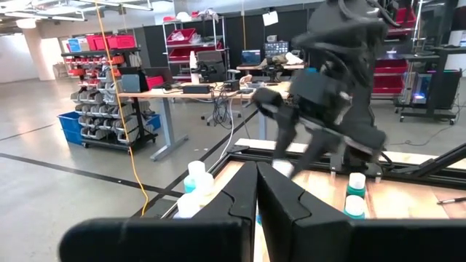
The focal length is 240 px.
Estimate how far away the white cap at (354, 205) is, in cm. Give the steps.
Real size ≈ 3.0 cm
Endpoints: (345, 204), (364, 207)
Apparent size = √((364 - 345)² + (207 - 204)²) = 19 px
Distance from the camera = focal length × real size / apparent size = 240 × 3.0 / 19 = 37.9 cm
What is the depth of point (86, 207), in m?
1.97
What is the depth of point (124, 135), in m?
2.87
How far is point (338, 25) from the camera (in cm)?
26.5
